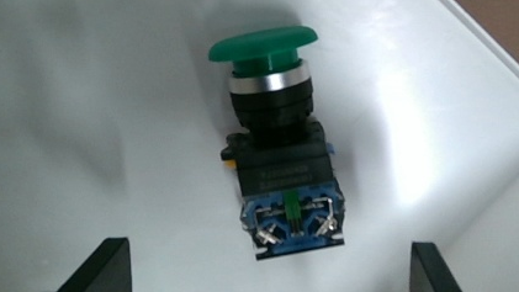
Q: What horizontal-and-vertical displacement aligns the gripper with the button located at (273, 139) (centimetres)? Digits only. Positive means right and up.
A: (-0.1, +3.7)
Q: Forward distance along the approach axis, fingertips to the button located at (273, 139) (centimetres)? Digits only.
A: 1.2
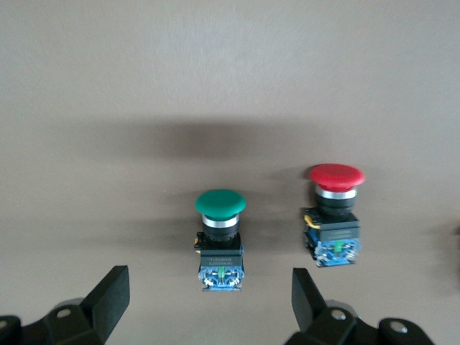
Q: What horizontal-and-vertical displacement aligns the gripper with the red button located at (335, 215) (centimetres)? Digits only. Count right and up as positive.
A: (+9.1, +2.1)
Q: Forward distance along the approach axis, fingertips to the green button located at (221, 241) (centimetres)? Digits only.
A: 5.3
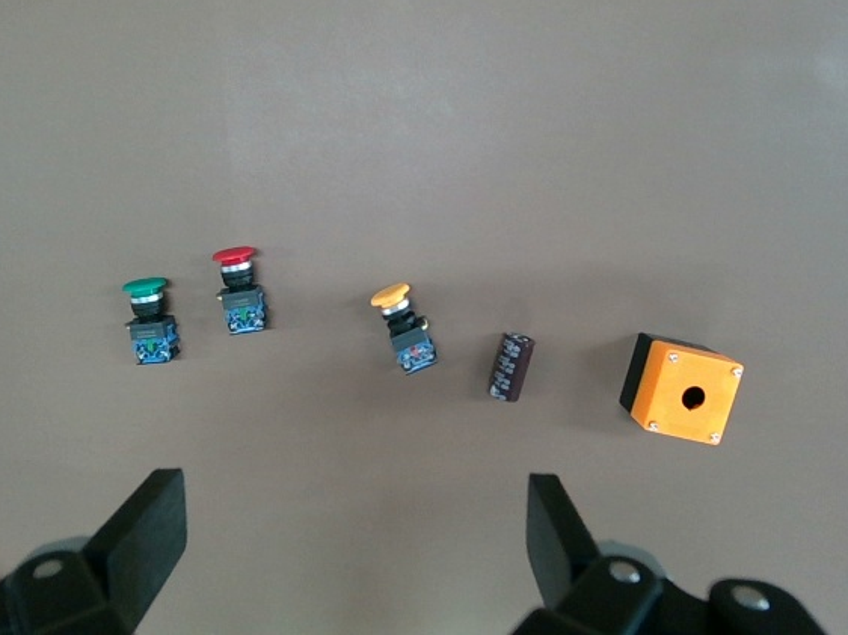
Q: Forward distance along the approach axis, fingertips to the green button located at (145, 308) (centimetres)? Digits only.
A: 38.2
